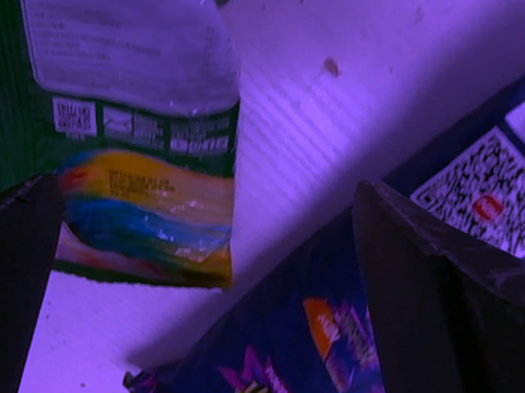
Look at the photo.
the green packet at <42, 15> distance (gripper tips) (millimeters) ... 58
